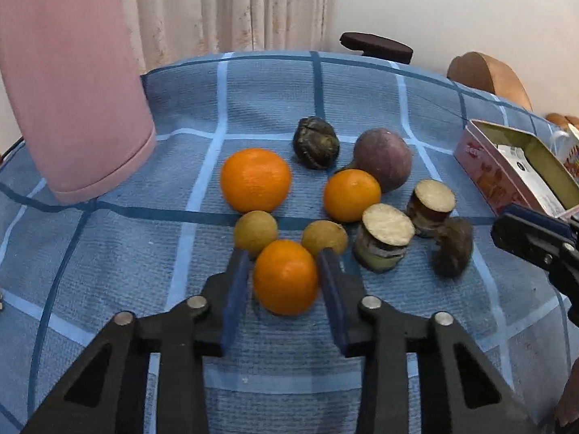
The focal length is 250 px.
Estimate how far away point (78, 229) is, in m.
0.15
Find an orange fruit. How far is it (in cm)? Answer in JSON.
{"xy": [286, 282], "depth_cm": 10.7}
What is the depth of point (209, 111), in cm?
25.5
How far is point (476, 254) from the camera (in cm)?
14.4
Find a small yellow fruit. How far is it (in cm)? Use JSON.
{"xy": [257, 229], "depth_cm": 13.7}
